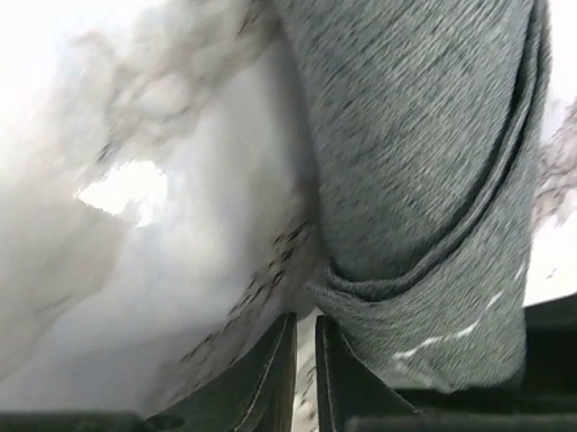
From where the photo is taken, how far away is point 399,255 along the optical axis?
11.5 cm

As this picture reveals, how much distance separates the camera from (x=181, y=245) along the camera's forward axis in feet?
0.395

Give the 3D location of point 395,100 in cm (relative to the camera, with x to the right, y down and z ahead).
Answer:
(2.0, -2.2, 9.7)

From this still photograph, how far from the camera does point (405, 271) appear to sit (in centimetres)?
11.5

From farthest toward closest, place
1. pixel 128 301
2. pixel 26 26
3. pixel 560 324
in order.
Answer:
pixel 560 324, pixel 128 301, pixel 26 26

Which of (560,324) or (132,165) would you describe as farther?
(560,324)

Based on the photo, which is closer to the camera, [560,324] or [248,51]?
[248,51]

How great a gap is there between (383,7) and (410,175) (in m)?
0.032

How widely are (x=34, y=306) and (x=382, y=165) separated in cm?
7.5

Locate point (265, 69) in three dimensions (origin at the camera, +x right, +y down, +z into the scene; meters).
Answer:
(-0.005, -0.034, 0.122)

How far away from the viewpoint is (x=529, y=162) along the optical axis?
105 millimetres

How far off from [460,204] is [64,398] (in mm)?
95

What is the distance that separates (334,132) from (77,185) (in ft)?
0.170

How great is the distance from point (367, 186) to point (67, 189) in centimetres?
6.0

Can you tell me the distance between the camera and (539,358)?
155mm

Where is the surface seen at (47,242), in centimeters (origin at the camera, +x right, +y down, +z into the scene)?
(-4.6, 0.5, 10.1)

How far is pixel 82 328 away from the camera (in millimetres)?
110

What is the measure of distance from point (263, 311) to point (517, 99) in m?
0.085

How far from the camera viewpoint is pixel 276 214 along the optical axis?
13.7 centimetres

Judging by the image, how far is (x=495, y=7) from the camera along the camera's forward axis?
9.1 centimetres

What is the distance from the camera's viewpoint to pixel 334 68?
10.0 centimetres

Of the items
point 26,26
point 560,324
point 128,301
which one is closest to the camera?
point 26,26

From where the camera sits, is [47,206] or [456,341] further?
[456,341]
